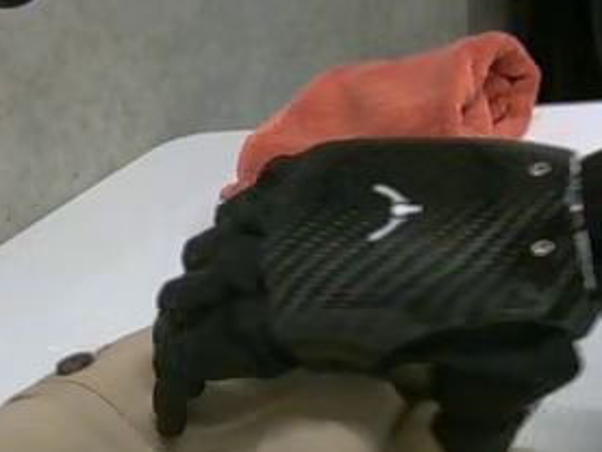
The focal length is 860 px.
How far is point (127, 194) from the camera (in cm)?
84.5
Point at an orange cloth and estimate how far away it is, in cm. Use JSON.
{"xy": [396, 98], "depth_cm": 63.1}
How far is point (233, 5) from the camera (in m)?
1.095
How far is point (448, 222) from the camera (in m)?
0.259
